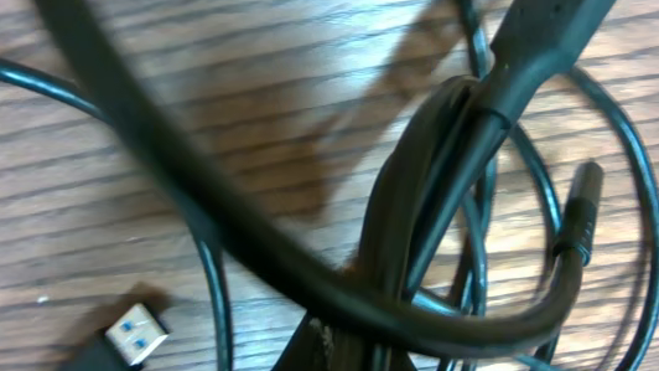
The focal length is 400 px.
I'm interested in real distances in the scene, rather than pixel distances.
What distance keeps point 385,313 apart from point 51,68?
98 millimetres

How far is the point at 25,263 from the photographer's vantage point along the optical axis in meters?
0.113

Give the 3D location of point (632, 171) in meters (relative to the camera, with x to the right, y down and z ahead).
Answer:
(0.100, -0.004, 0.126)

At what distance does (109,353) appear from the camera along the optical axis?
118mm

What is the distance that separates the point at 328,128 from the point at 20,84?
76mm

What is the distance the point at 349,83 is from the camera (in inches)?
4.32

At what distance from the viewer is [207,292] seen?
0.395 feet

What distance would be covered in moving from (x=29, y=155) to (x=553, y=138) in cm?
14.7

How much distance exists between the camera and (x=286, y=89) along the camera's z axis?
0.108m

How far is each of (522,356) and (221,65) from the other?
136 mm

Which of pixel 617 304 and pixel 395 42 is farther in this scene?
pixel 617 304

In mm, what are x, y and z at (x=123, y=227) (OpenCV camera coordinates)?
(-56, 11, 113)

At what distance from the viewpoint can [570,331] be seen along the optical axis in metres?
0.140

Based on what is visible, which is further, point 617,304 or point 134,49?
point 617,304

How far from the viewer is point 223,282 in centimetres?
12.0

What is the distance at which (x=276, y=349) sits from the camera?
0.128 m

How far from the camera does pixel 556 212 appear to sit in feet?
0.413

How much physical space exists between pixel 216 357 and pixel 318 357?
0.073 meters

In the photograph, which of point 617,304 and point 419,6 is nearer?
point 419,6

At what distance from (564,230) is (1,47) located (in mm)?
162

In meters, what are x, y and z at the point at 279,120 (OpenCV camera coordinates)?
(-0.013, -0.018, 0.110)
